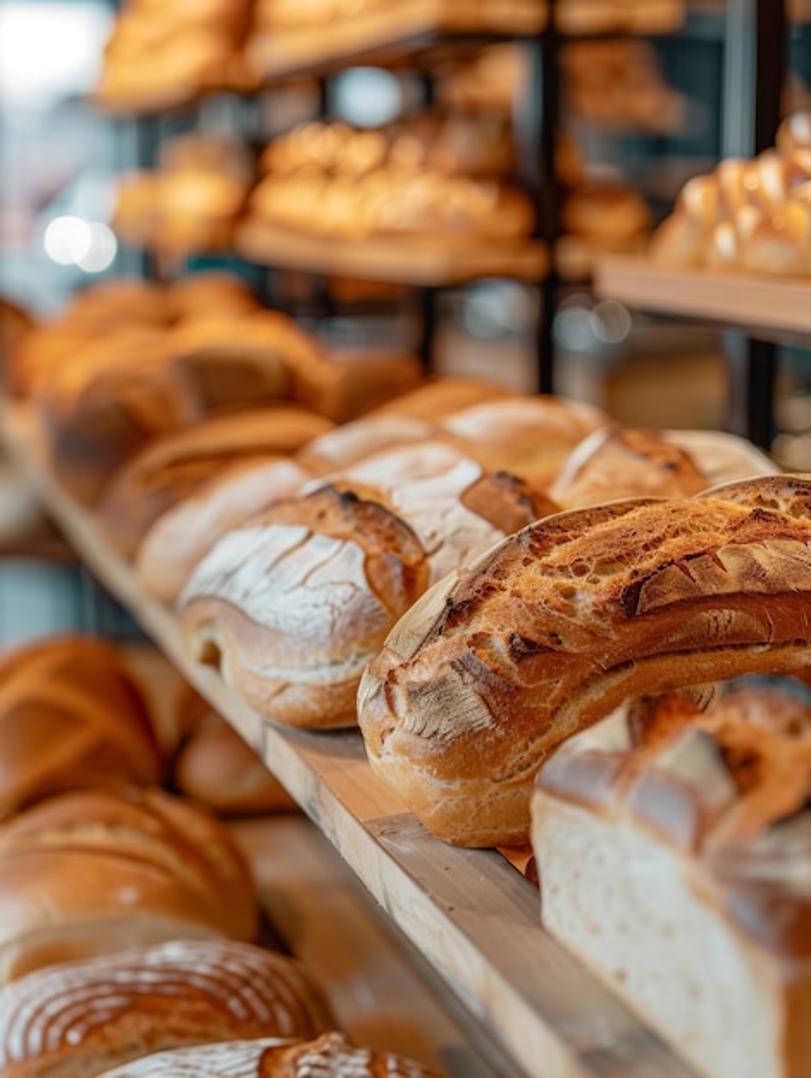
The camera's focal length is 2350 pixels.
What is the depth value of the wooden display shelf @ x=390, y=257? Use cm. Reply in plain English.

The wooden display shelf @ x=390, y=257 has a depth from the camera of 492.1 centimeters.

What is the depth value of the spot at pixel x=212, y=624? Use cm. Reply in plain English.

The spot at pixel x=212, y=624 has a depth from the camera of 311.5 centimeters.

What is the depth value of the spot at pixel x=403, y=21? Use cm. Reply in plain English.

The spot at pixel x=403, y=21 has a depth from the camera of 474.0 centimeters.

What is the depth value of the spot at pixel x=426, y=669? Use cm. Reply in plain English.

The spot at pixel x=426, y=669 has a depth from the camera of 254.3 centimeters.

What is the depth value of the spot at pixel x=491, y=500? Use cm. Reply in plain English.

The spot at pixel x=491, y=500 has a depth from the camera of 300.7 centimeters.

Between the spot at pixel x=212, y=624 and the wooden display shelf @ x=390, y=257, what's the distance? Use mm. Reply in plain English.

Measured point to point, the spot at pixel x=212, y=624 and the wooden display shelf @ x=390, y=257 are 1950 millimeters apart.

